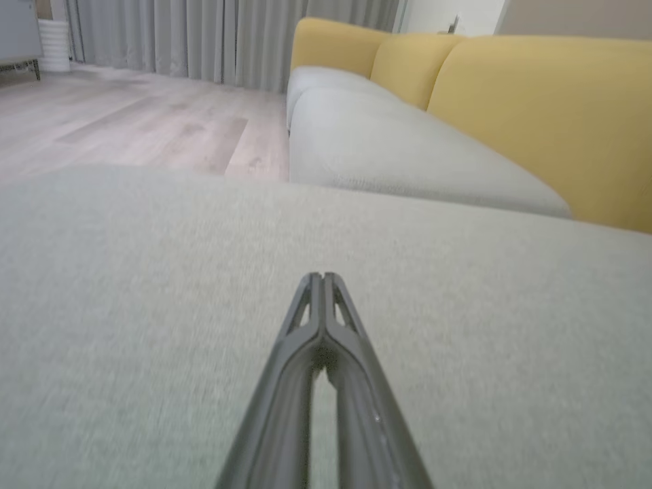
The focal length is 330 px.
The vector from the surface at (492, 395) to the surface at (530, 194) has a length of 610 mm.
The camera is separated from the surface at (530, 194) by 667 mm.
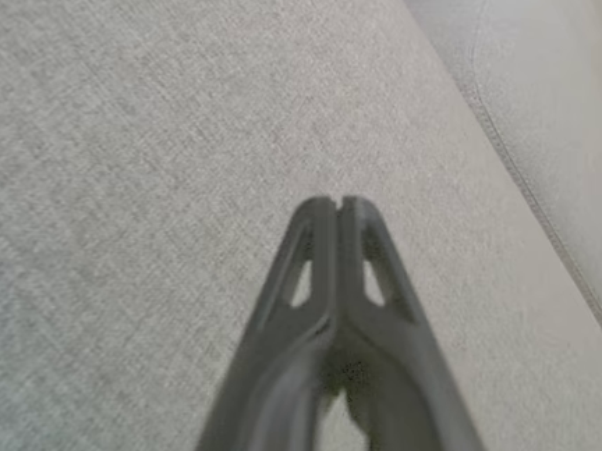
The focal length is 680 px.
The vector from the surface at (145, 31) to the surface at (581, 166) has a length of 604 mm.
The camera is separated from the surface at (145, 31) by 186 mm.
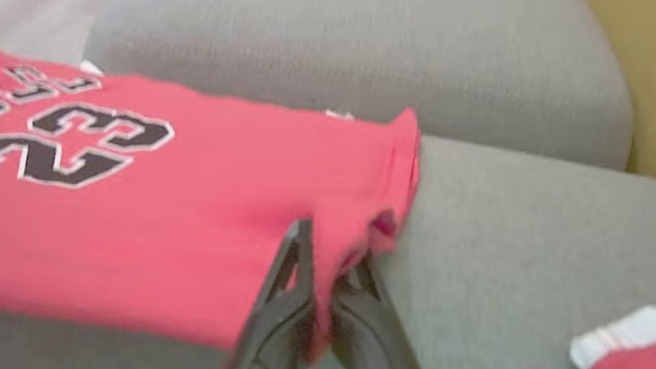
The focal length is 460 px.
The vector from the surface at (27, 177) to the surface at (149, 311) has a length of 90 mm.
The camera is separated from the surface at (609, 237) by 243 mm.
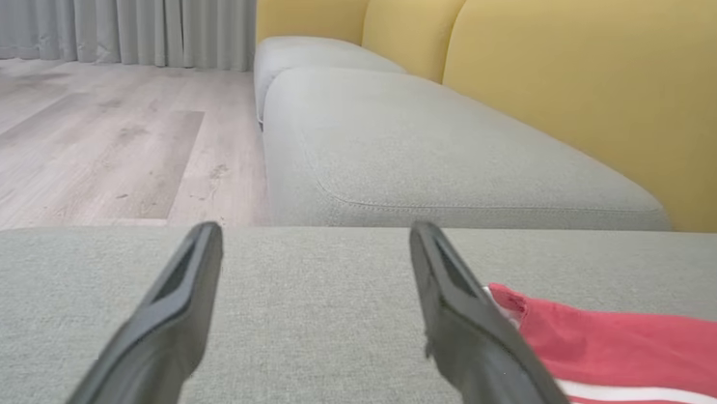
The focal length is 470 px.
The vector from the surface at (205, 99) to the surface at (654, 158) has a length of 2219 mm.
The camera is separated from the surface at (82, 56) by 3221 mm.
